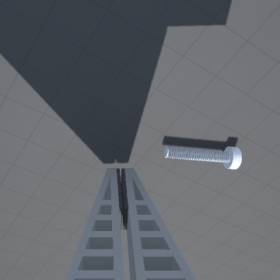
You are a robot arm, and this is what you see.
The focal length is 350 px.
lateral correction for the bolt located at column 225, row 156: right
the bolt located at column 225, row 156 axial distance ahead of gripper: 5 mm
